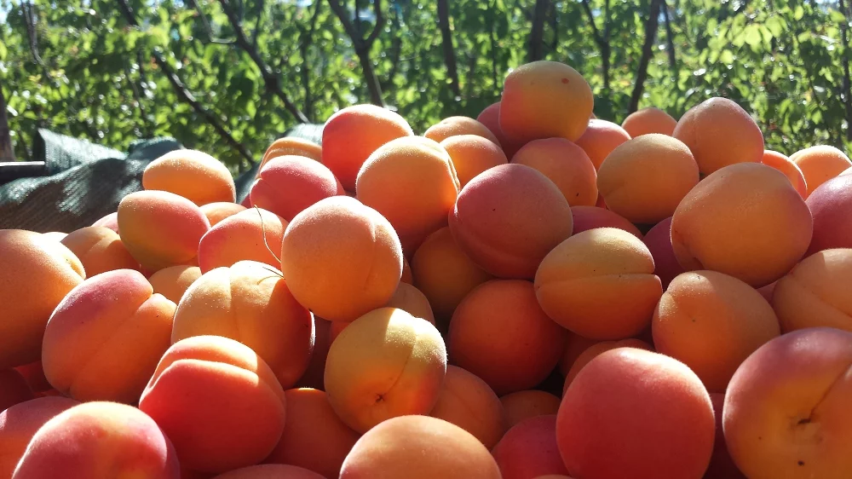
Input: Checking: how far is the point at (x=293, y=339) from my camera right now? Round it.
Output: roughly 34cm
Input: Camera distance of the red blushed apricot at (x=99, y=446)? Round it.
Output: roughly 26cm
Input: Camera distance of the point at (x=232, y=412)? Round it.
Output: roughly 29cm
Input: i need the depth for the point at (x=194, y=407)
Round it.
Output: roughly 29cm
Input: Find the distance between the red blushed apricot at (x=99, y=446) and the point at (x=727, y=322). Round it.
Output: roughly 22cm
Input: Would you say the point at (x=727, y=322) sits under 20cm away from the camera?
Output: no
